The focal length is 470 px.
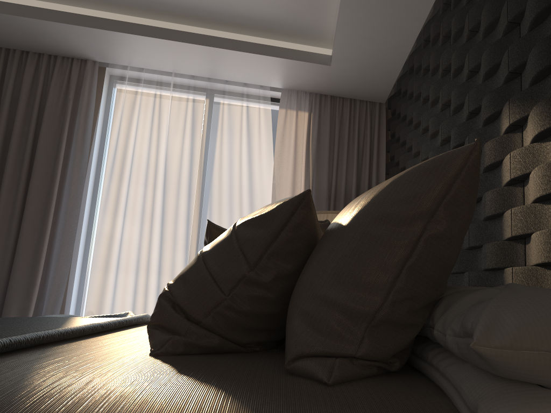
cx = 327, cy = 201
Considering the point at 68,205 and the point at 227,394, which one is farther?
the point at 68,205

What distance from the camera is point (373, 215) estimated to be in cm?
98

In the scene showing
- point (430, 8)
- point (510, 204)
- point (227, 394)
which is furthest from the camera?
point (430, 8)

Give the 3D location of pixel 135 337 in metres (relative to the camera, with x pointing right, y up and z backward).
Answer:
(-0.57, -0.40, -1.40)

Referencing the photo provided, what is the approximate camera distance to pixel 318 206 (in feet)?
13.2

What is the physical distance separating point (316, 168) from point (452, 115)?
1866mm

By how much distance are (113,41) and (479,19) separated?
2674mm

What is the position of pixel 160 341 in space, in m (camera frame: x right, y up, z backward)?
(-0.38, -0.32, -1.08)

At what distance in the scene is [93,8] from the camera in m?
3.40

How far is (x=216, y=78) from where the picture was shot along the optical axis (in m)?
4.01

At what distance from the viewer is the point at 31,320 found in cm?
158

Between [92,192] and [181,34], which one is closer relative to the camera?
[181,34]

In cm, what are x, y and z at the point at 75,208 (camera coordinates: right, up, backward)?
(-190, -5, -357)

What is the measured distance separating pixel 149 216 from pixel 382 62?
2.16m

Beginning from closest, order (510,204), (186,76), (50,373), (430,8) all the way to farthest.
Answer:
1. (50,373)
2. (510,204)
3. (430,8)
4. (186,76)

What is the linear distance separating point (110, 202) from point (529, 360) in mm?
3600

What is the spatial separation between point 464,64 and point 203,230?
247cm

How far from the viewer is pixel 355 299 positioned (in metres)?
0.93

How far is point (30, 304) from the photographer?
3.28 m

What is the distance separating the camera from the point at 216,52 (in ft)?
11.7

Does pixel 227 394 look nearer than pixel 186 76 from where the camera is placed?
Yes

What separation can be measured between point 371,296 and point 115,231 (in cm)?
328

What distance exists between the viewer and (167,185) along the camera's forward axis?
12.4 feet
